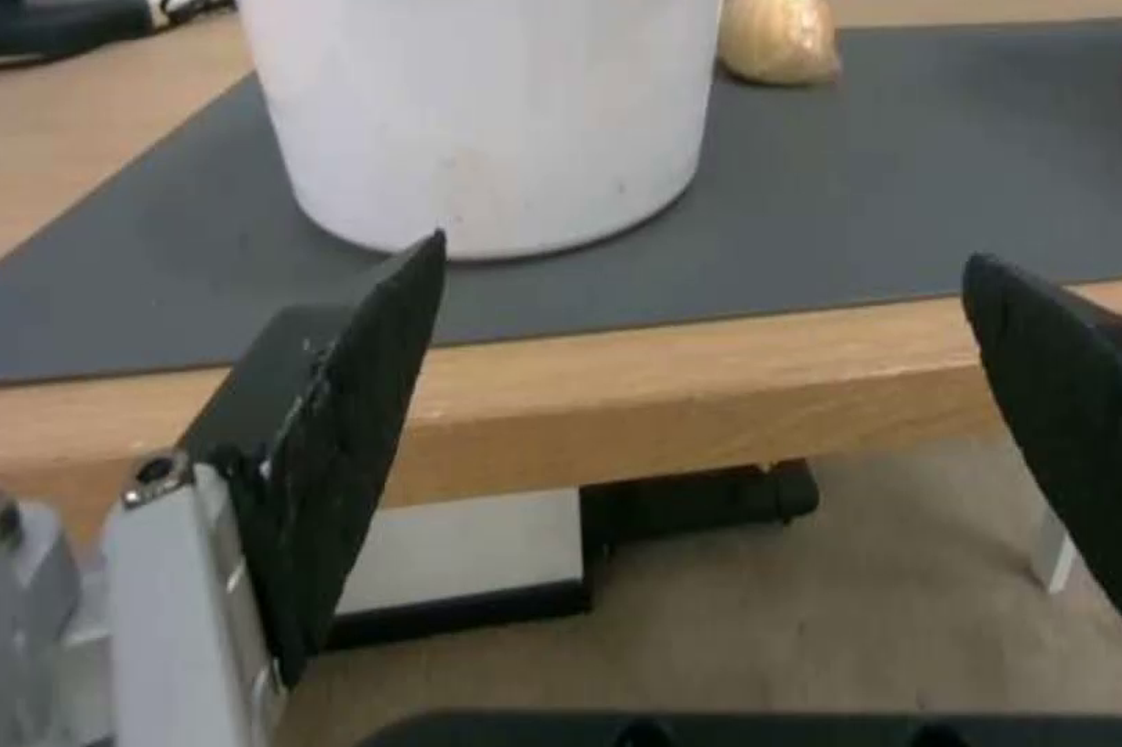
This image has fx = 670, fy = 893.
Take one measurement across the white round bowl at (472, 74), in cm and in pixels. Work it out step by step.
True size ≈ 18.2 cm
Opposite edges: (254, 72), (711, 78)
Size in pixels = sqrt((711 - 254)^2 + (78 - 72)^2) = 457 px
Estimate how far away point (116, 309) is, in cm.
24.1
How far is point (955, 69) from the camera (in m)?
0.496
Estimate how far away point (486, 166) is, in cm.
24.4
